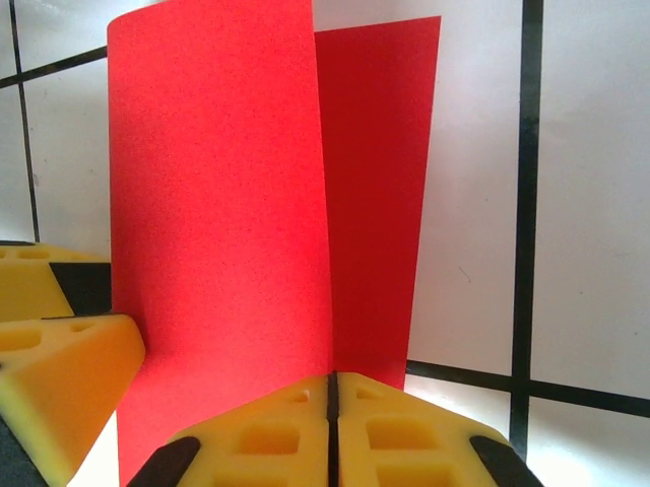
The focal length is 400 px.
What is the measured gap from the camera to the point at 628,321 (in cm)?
8.2

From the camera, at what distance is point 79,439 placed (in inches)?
3.75

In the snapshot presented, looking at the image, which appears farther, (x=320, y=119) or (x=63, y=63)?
(x=63, y=63)

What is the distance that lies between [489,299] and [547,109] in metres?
0.04

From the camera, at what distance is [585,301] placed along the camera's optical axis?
3.33 inches

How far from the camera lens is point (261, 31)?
0.329ft

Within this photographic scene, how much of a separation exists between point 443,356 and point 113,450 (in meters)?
0.15

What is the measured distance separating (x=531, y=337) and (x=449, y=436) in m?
0.04

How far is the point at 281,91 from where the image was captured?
10.1 cm

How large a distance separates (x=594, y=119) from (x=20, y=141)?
21.7cm

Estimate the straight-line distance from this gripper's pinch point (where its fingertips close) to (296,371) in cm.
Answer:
2.0

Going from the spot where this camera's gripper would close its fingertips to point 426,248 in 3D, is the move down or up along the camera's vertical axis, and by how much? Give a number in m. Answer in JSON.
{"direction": "up", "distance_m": 0.034}

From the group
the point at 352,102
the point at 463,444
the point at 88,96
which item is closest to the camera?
the point at 463,444

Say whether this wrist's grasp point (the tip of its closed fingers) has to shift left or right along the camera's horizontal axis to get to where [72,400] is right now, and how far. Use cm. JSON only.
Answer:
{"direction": "left", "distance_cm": 6.2}

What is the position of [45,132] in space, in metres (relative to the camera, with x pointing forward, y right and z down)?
(0.169, -0.119, -0.049)

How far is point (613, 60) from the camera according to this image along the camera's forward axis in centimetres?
7.8

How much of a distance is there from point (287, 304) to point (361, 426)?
0.05 meters

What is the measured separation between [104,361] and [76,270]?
2.22 inches

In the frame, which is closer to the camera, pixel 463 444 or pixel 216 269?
pixel 463 444

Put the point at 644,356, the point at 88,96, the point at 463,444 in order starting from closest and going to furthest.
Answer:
1. the point at 463,444
2. the point at 644,356
3. the point at 88,96

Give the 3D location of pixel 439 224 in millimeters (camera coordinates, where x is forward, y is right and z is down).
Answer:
(97, 28, -6)

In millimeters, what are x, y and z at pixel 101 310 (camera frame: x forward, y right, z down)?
(153, -86, 24)

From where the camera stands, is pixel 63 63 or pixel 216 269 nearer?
pixel 216 269

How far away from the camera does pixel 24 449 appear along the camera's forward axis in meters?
0.09

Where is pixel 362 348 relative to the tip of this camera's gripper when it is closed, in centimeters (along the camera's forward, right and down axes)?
(1.7, 0.8, -0.7)

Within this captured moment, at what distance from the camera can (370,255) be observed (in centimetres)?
10.6

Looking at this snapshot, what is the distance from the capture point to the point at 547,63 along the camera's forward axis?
83 millimetres
